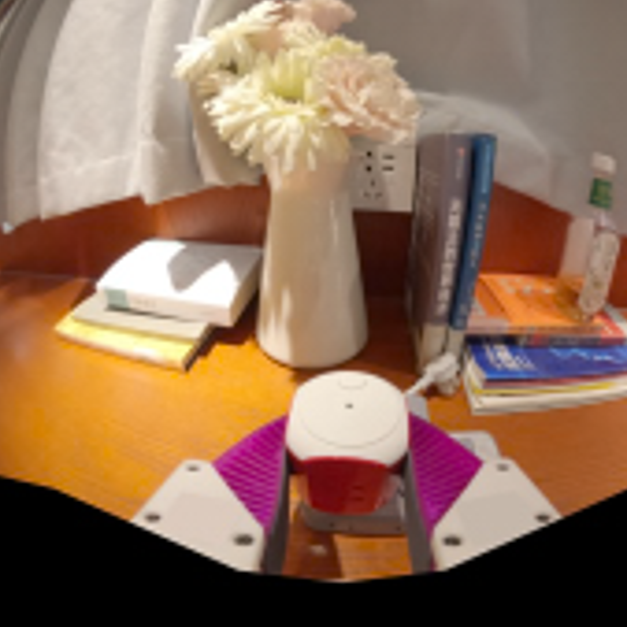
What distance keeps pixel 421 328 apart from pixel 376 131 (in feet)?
0.671

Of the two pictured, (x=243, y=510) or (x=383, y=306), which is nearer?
(x=243, y=510)

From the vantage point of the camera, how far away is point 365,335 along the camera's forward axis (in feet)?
1.189

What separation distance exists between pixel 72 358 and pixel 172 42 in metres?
0.408

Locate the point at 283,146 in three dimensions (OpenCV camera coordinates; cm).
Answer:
(-2.0, -10.4, 18.4)

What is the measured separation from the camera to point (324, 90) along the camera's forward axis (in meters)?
0.174

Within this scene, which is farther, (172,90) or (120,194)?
(120,194)

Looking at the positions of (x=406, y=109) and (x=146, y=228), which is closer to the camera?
(x=406, y=109)

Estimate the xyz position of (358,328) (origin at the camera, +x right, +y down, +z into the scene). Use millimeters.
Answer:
(47, 16, 347)

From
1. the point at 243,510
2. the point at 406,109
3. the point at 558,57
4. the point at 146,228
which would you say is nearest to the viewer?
the point at 243,510

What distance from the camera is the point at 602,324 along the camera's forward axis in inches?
11.97

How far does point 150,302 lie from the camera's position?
1.229 ft

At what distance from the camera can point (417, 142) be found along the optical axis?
1.062 feet

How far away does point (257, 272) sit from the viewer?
428mm

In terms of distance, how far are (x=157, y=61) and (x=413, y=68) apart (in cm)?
32.0

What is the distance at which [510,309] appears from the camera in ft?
1.085

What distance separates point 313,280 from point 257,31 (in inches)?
9.31

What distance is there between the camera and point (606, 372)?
249mm

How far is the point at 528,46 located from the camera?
0.253m

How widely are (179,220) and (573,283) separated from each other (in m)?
0.573

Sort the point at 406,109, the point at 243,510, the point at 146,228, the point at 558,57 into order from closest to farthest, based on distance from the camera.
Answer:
the point at 243,510 < the point at 406,109 < the point at 558,57 < the point at 146,228

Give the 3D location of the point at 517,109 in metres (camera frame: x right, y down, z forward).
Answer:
(0.282, -0.284, 0.319)

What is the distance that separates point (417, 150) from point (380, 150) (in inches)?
1.72
